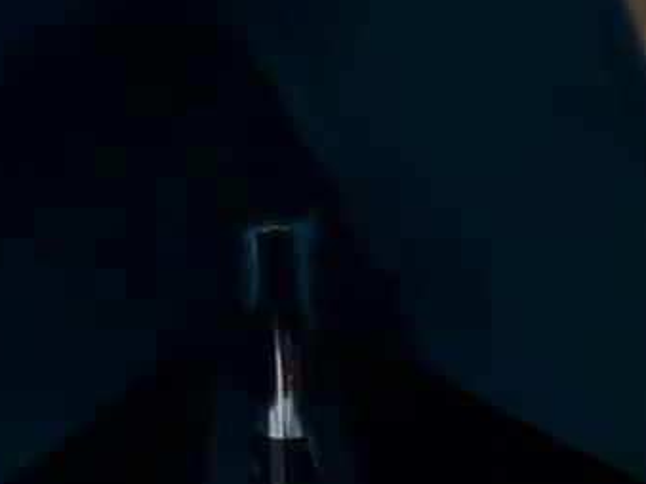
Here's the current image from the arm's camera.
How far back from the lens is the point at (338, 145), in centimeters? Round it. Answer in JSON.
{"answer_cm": 11}
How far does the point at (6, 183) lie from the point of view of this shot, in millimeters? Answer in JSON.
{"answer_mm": 94}
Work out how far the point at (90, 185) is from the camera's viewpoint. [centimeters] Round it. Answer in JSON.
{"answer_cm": 10}
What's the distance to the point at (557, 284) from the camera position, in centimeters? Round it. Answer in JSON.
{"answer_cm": 13}
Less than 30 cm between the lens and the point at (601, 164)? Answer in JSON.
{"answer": true}
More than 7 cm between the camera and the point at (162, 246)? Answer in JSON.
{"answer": true}
